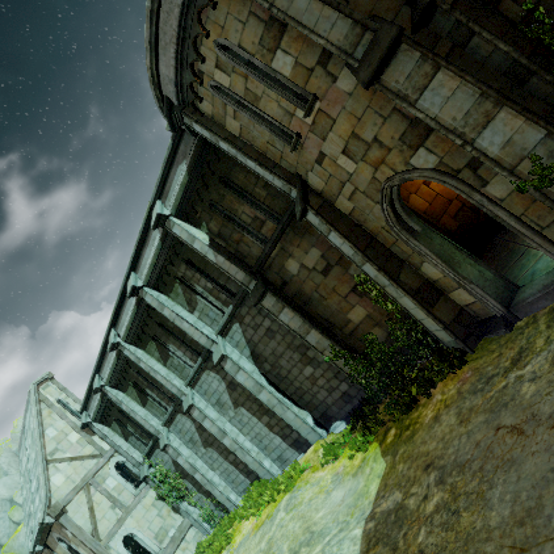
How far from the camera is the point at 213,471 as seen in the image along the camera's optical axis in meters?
20.1

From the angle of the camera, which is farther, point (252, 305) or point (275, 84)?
point (252, 305)

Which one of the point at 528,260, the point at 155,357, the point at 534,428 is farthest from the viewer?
the point at 155,357

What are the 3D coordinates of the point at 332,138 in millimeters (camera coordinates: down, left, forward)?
(-2969, -1163, 9320)

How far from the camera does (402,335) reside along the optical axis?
1275cm

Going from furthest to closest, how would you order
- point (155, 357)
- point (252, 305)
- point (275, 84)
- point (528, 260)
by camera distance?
point (155, 357), point (252, 305), point (528, 260), point (275, 84)

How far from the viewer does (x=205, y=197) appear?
46.8 feet

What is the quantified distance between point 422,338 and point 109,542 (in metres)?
18.3

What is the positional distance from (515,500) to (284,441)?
40.0ft

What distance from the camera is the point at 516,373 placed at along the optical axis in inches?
319

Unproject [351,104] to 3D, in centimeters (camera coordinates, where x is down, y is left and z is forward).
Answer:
(-344, -145, 871)

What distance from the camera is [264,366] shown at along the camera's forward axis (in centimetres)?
1607

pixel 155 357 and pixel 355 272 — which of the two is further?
pixel 155 357

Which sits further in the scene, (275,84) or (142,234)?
(142,234)

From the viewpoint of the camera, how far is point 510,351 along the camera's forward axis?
8971 millimetres

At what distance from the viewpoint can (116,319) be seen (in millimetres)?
18448

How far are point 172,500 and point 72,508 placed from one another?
497 centimetres

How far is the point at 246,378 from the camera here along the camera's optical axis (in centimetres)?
1598

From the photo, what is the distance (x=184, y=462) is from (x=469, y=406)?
1562 cm

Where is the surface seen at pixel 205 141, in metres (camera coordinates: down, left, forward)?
(-4.21, 2.28, 13.12)

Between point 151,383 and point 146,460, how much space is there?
5.53 m

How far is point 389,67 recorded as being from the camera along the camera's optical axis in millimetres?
7662

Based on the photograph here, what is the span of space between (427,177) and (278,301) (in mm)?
6711
